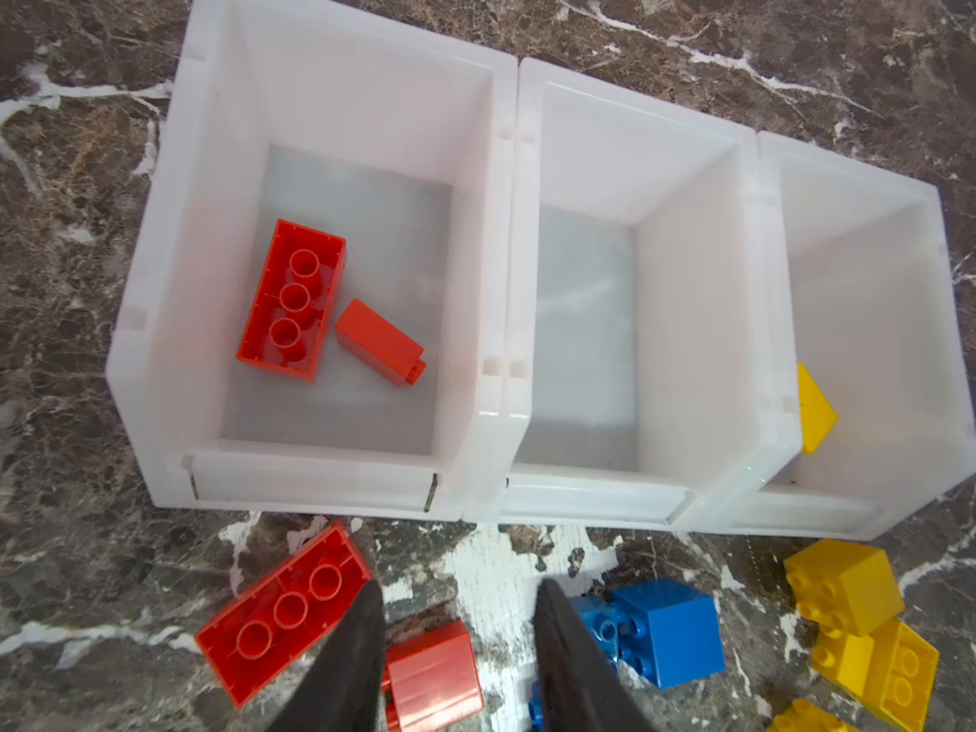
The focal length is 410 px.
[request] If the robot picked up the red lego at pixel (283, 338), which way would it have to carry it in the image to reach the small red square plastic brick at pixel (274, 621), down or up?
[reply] Down.
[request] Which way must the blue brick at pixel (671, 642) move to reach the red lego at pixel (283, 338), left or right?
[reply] Left.
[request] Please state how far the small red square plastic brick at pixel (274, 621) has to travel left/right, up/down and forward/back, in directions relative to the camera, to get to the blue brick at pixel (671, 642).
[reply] 17.6 cm to the right, 2.4 cm down, 2.5 cm forward.
